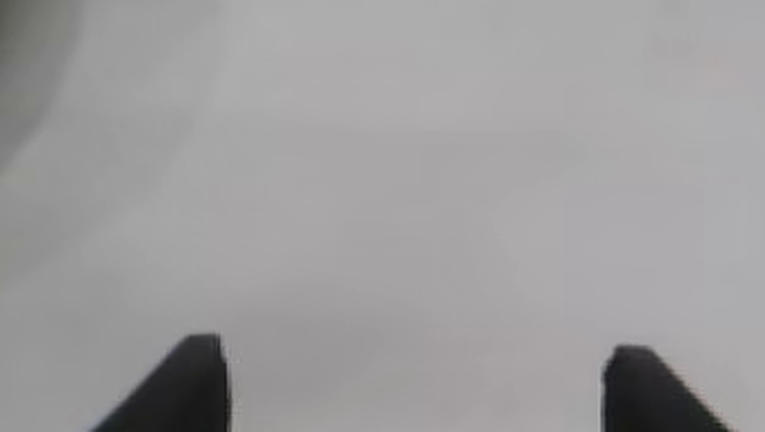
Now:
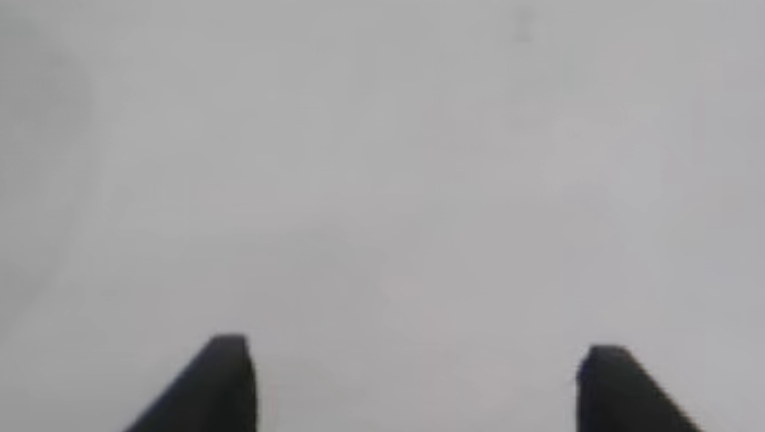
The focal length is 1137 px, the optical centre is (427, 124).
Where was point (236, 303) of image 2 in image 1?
[342, 236]
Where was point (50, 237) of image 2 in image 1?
[167, 132]
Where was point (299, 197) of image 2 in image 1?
[419, 137]
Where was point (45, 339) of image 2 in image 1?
[149, 236]
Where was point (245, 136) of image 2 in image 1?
[374, 64]
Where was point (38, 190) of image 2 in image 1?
[162, 82]
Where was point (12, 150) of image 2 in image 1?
[141, 37]
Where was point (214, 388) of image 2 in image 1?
on the gripper
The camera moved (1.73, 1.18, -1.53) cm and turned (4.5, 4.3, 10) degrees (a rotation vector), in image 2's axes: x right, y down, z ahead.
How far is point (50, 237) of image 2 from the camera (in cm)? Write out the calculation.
In image 1: (167, 132)
Lens distortion: small
Corrected for the turn = (167, 132) rotated by (-4.5, -4.3, -10) degrees = (88, 276)
Shift in y = 276 - 237 = 39 px
Pixels from centre = 276 - 124 = 152 px
Depth = (focal length · move down - pixels from centre · move ahead) / shift = (1137 · 1.18 - 152 · (-1.53)) / 39 = (1341.66 - (-232.56)) / 39 = 1574.22 / 39 = 40.4 cm
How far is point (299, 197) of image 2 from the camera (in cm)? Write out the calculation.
In image 1: (419, 137)
Lens distortion: small
Corrected for the turn = (419, 137) rotated by (-4.5, -4.3, -10) degrees = (344, 235)
Shift in x = 344 - 299 = 45 px
Pixels from centre = 344 - 427 = -83 px
Depth = (focal length · move right - pixels from centre · move ahead) / shift = (1137 · 1.73 - (-83) · (-1.53)) / 45 = (1967.01 - 126.99) / 45 = 1840.02 / 45 = 40.9 cm
